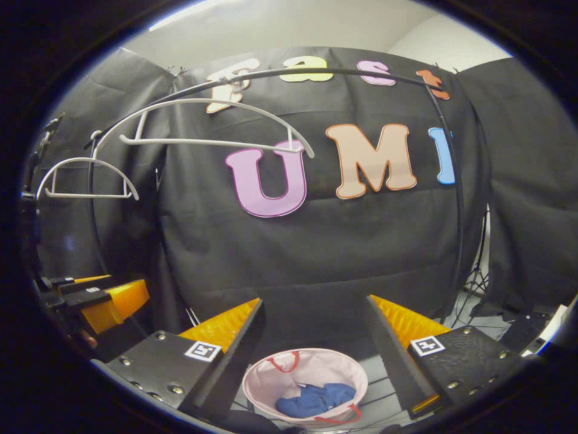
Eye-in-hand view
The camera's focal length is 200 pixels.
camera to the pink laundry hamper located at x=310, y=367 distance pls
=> 46.8 centimetres
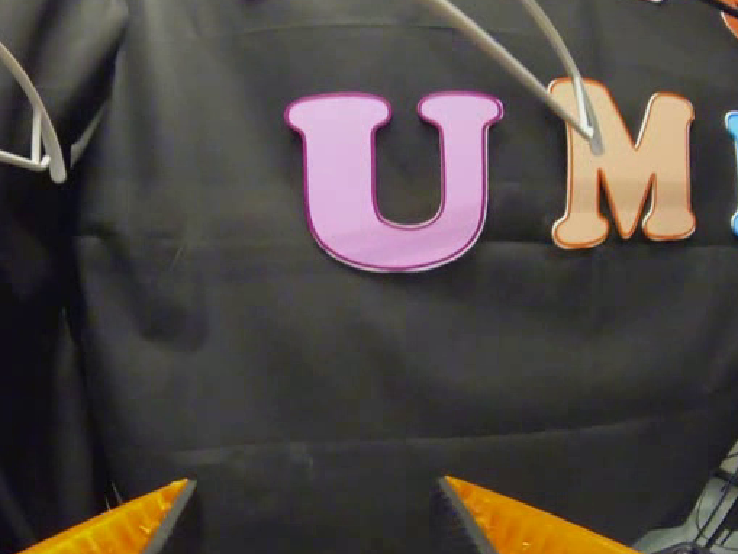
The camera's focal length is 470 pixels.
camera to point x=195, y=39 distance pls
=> 59.7 centimetres
